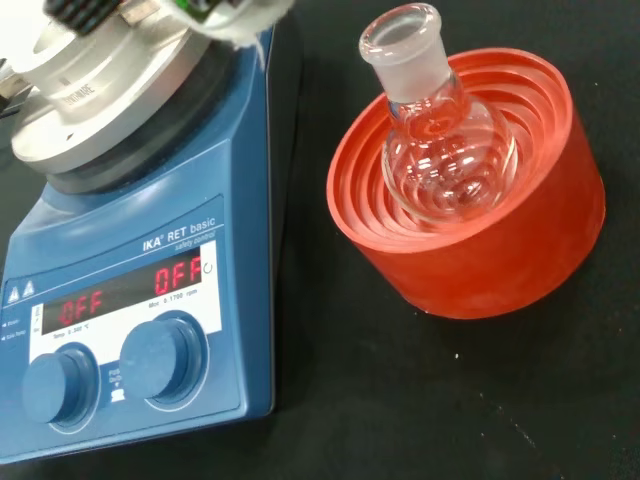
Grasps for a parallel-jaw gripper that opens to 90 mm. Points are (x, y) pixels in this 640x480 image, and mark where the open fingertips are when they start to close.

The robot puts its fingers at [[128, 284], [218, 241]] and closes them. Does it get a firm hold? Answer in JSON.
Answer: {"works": false, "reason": "misses"}

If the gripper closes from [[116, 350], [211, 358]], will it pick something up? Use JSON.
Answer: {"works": true}

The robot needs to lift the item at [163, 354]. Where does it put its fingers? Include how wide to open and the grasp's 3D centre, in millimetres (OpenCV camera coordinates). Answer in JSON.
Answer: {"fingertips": [[141, 427], [178, 298]], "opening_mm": 52, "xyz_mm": [-66, 49, 248]}

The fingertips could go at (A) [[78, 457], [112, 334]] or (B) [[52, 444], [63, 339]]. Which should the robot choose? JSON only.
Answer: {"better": "B", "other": "misses"}

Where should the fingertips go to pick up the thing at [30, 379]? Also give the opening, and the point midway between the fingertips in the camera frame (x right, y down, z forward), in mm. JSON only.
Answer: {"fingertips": [[42, 448], [73, 332]], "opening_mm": 51, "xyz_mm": [-118, 66, 276]}

